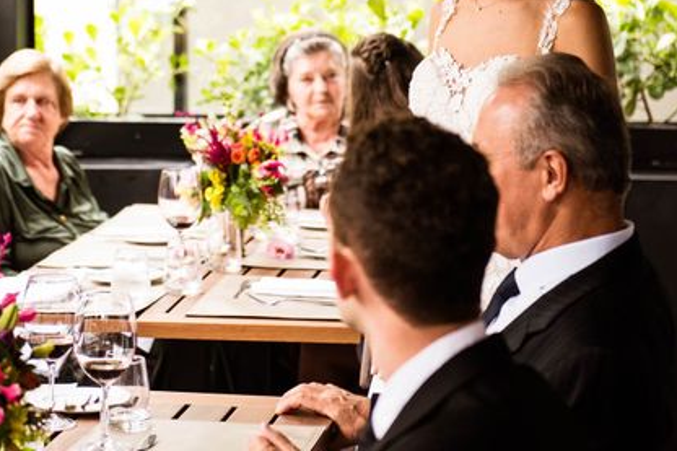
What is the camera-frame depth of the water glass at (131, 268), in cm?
370.4
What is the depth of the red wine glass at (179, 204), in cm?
421.5
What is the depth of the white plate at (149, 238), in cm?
475.0
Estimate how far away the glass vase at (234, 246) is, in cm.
432.8
